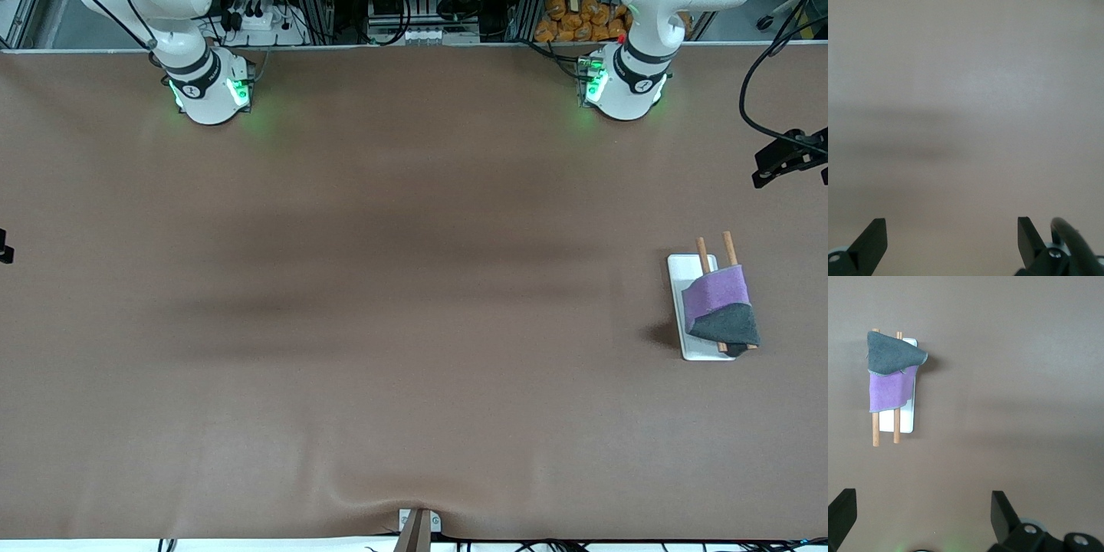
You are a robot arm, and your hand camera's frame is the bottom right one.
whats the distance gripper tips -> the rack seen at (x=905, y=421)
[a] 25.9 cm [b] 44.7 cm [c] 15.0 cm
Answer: [b] 44.7 cm
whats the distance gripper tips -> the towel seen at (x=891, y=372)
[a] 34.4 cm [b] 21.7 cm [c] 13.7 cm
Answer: [a] 34.4 cm
